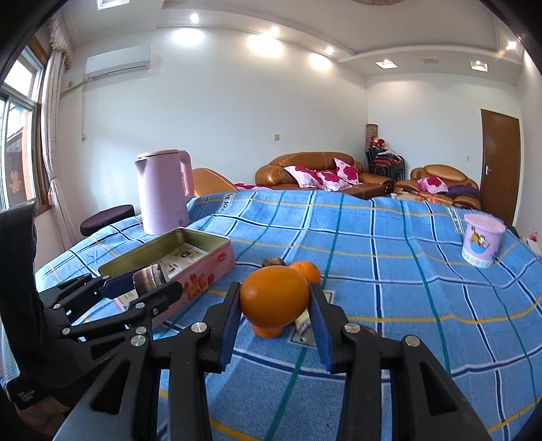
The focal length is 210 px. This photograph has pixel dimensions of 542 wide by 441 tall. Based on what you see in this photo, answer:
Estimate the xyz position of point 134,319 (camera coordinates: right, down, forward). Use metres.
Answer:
(-0.089, 0.055, 0.103)

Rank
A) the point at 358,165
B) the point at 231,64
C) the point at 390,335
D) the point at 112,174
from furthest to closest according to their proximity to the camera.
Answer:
1. the point at 358,165
2. the point at 231,64
3. the point at 112,174
4. the point at 390,335

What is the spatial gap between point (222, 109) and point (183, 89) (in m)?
0.573

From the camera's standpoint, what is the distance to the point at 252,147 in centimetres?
257.6

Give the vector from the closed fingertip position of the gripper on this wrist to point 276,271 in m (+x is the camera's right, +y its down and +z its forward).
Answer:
(0.000, -0.016, -0.018)

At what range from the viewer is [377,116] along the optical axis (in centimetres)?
355.6

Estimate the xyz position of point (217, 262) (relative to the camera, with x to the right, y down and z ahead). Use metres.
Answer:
(-0.082, 0.042, 0.300)

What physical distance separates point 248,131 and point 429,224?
2.565 metres

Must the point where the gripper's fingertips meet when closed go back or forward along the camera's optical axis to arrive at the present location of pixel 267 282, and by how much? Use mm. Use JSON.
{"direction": "back", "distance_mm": 23}

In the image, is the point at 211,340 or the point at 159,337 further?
the point at 159,337

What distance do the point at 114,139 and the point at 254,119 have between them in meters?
1.780

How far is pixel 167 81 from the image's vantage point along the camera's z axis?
1.681 m

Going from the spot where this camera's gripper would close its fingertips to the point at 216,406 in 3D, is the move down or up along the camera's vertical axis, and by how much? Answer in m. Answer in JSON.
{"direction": "down", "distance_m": 0.107}

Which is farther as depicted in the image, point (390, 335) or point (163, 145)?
point (163, 145)

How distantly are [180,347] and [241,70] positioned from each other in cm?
304.0

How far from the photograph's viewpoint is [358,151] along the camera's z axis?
3795mm

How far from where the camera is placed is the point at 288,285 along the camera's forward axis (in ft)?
0.345

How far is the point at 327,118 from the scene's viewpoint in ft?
10.294

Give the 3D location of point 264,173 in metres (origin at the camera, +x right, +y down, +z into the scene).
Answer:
(-0.111, -0.771, 2.576)

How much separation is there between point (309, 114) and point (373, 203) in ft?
10.193

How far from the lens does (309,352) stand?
178 millimetres

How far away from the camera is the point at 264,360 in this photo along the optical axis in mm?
171

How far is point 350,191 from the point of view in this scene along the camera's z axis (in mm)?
2492

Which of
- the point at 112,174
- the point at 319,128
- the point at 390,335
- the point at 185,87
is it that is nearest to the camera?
the point at 390,335

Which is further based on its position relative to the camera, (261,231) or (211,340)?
(261,231)

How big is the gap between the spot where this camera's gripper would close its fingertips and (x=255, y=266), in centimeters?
20.7

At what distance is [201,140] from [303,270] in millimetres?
2405
